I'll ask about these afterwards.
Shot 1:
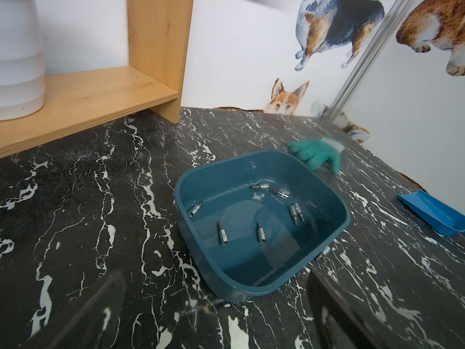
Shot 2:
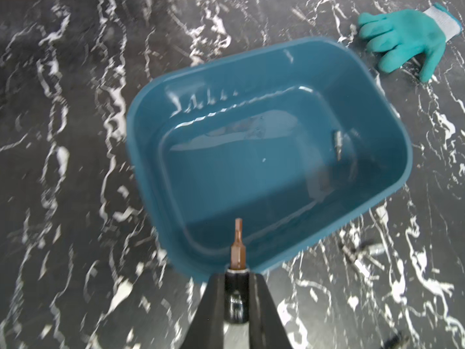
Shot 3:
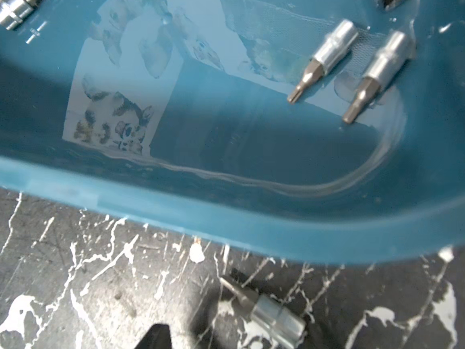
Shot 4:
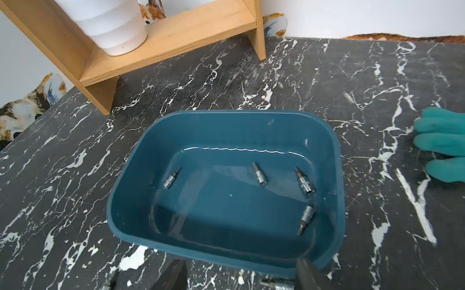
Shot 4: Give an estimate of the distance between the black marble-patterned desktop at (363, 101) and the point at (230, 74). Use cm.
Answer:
around 25.5 centimeters
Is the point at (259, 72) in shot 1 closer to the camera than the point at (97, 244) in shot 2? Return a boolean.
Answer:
false
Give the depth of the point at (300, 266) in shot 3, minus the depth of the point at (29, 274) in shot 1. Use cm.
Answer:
-8.0 centimeters
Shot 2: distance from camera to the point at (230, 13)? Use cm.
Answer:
around 29.7 centimeters
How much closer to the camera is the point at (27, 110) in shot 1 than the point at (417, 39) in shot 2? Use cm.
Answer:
10.5 centimeters
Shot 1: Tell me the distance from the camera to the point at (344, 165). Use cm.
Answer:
around 55.9 centimeters
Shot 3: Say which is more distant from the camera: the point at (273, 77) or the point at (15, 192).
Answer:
the point at (15, 192)
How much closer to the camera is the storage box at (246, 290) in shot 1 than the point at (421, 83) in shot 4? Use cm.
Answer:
11.3 centimeters
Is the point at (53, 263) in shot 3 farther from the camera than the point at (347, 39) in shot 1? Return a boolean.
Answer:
false
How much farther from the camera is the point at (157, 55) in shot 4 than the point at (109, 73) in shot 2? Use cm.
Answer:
14.2 centimeters
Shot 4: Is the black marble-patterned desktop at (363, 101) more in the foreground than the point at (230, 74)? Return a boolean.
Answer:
true
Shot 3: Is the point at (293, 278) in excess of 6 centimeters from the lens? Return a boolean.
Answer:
true
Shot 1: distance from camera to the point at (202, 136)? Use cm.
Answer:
around 44.9 centimeters
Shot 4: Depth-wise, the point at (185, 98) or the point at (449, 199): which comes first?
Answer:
the point at (449, 199)
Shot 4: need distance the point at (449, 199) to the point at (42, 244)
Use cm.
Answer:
around 53.0 centimeters
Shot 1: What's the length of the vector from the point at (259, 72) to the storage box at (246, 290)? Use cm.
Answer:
around 56.7 centimeters
